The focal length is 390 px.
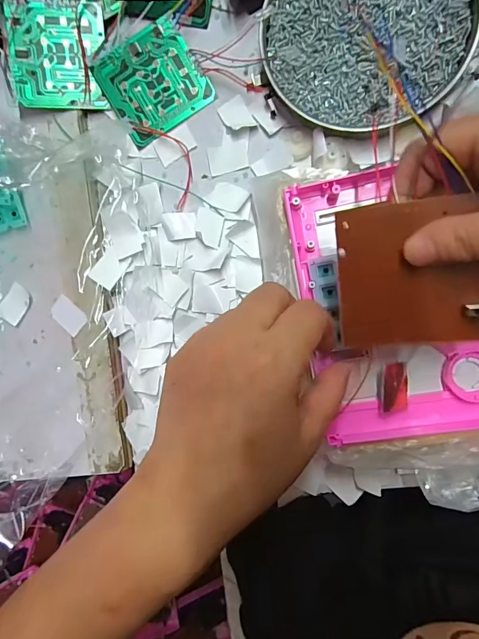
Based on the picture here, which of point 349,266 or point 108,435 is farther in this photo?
point 108,435

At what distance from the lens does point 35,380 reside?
308mm

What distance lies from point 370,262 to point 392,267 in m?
0.011

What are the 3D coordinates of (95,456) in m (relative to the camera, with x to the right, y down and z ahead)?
(-0.112, 0.106, 0.301)

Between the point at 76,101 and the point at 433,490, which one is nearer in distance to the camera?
the point at 433,490

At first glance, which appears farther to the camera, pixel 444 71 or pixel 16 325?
pixel 16 325

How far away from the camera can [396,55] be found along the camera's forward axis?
0.262 metres

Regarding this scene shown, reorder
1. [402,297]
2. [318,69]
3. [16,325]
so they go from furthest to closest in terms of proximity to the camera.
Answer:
[16,325] → [318,69] → [402,297]

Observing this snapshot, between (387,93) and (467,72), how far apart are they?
57 millimetres

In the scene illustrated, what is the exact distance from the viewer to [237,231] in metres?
0.291

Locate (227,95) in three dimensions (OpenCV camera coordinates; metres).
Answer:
(-0.009, -0.168, 0.292)

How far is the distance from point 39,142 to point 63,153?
0.055 feet

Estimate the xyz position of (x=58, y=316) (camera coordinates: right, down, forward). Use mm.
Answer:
(-141, -2, 304)

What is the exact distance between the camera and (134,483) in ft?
0.639

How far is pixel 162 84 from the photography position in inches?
11.51

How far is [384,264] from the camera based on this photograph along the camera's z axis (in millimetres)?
198

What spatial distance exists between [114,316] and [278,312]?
6.12 inches

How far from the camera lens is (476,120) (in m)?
0.160

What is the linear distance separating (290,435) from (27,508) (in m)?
0.215

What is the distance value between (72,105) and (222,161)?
0.409 ft

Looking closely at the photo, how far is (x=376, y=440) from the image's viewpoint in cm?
24.2

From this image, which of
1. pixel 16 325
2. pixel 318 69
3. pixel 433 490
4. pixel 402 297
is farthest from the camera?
pixel 16 325

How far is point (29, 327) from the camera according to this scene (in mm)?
310
